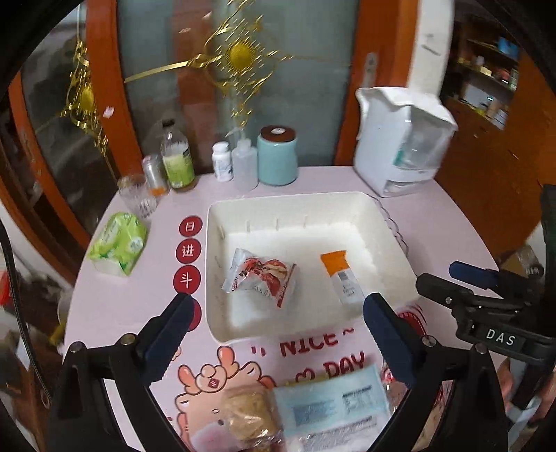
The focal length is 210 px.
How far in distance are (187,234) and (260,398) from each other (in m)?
0.346

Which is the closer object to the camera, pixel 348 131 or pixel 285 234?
pixel 285 234

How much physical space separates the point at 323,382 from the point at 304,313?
0.123 metres

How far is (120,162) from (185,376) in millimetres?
570

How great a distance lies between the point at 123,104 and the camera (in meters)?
0.356

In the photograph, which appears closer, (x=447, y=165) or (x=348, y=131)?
(x=348, y=131)

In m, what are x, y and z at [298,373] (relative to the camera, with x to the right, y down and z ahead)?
(0.032, 0.202, 0.268)

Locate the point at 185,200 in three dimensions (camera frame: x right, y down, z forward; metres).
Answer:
(-0.228, -0.088, 0.500)

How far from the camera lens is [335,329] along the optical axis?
0.313m

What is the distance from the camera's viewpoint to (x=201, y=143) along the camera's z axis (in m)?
0.532

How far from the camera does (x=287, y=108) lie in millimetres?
503

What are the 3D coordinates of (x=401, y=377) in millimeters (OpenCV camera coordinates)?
(49, 56, 60)

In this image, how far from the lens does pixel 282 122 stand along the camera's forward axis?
535 millimetres

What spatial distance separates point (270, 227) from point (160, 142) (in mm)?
397

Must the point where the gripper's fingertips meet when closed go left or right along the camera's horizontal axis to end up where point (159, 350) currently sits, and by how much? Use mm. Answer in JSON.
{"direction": "left", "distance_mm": 47}

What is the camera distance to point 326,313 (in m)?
0.327

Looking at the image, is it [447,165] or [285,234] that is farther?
[447,165]

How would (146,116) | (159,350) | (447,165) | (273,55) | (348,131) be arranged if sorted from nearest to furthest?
1. (159,350)
2. (273,55)
3. (146,116)
4. (348,131)
5. (447,165)

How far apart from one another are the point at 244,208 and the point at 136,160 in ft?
1.261

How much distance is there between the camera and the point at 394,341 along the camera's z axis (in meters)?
0.072

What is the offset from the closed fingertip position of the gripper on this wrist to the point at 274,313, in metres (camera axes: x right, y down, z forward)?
(-0.002, 0.089, 0.198)

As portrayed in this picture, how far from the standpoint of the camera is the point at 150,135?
467 mm

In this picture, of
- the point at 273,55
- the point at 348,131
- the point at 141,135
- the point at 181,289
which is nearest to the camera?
the point at 181,289

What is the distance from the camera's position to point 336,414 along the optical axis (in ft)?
0.623

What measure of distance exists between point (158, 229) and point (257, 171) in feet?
0.911

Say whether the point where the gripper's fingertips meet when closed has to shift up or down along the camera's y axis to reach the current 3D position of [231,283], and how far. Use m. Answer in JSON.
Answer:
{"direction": "down", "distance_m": 0.037}

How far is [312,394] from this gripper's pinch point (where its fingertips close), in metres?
0.193
